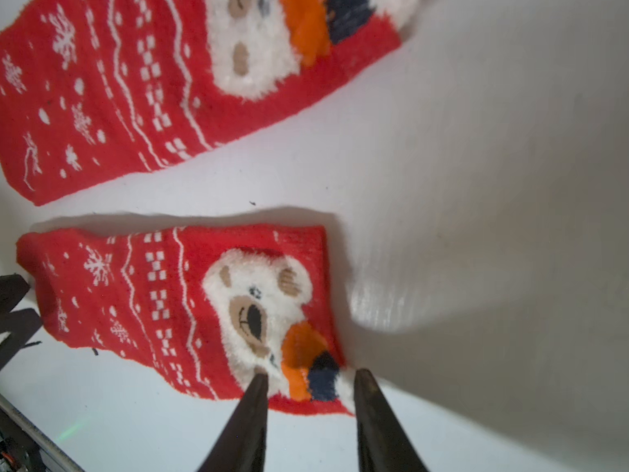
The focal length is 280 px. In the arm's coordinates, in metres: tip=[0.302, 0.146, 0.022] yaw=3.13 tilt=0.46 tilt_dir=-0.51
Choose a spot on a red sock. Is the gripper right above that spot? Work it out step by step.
Red sock: pixel (208, 303)
Going straight down, the gripper lands at: (311, 378)
Offset right in the picture ≈ -0.048 m
Offset up in the picture ≈ 0.016 m
Picture right, in the arm's axes = (cos(yaw), sin(yaw)) = (cos(3.13), sin(3.13)) = (-1.000, 0.012)
Picture up, in the arm's axes = (-sin(yaw), cos(yaw)) = (-0.012, -1.000)
Move = offset right · picture right + offset up · picture up = -0.048 · (-1.000, 0.012) + 0.016 · (-0.012, -1.000) = (0.048, -0.017) m
New position = tip + move = (0.302, 0.146) + (0.048, -0.017) = (0.350, 0.129) m
Distance to move = √(0.048² + (-0.017)²) = 0.051 m
Lined up (within 0.02 m)? 0.051 ≥ 0.02, so no
